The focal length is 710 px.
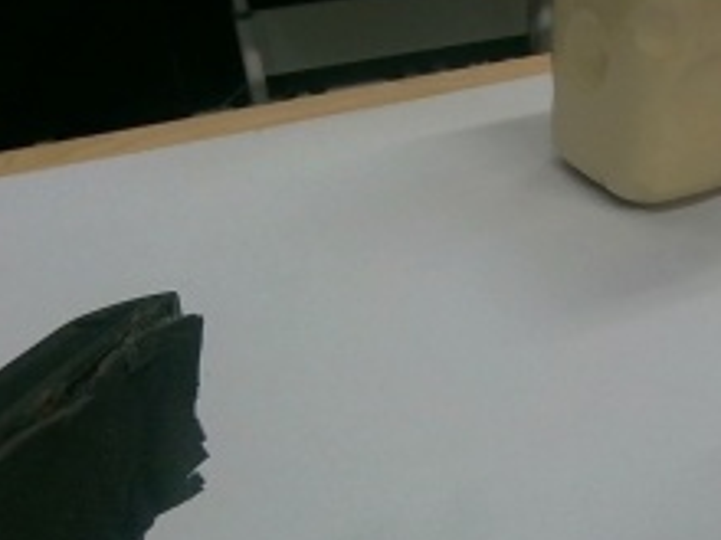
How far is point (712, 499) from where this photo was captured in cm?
17.2

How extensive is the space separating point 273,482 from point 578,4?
22.2 centimetres

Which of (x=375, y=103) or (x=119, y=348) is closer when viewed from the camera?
(x=119, y=348)

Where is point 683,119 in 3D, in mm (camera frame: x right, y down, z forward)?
(130, -61, 272)

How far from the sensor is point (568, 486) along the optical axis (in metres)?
0.183

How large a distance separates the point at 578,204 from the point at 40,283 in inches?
8.91

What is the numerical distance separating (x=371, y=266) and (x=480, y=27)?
1.687 metres

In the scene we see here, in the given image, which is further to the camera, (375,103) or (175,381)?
(375,103)

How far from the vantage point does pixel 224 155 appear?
0.400 metres

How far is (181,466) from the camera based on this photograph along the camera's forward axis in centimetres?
8.8

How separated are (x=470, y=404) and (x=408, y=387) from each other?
2.1 centimetres

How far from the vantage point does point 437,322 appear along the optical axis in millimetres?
252

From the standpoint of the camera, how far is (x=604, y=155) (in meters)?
0.300

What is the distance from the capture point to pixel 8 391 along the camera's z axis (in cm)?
7.1

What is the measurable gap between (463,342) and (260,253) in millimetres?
105

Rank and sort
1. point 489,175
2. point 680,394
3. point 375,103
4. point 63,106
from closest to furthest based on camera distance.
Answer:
point 680,394 < point 489,175 < point 375,103 < point 63,106

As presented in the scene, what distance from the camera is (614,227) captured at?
0.292m

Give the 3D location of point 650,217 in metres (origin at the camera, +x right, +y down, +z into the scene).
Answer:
(0.126, -0.023, 0.295)

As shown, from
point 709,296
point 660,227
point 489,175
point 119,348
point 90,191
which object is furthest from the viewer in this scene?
point 90,191

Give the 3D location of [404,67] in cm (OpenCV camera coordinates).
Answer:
(11.9, -51.7, 183.9)

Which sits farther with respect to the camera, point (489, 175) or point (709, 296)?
point (489, 175)

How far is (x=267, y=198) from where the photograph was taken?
0.351 m

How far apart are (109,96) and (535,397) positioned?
1681 mm
